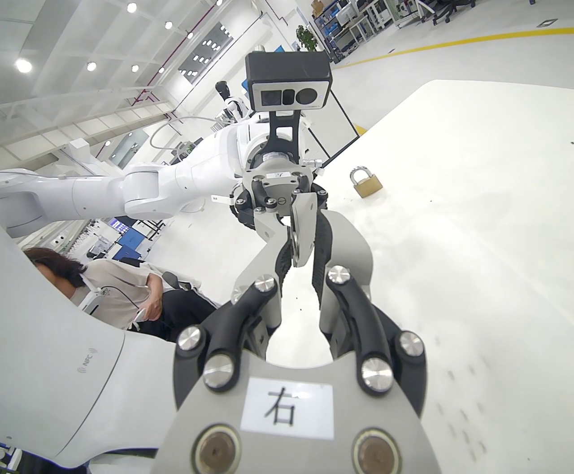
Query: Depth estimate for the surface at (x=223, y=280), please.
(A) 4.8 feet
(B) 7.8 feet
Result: (B) 7.8 feet
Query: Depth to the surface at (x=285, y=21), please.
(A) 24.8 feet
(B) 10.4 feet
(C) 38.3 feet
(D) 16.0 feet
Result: (D) 16.0 feet
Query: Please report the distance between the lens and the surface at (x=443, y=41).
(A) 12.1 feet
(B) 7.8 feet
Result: (B) 7.8 feet
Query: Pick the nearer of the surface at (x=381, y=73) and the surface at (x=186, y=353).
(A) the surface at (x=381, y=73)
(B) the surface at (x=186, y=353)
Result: (B) the surface at (x=186, y=353)
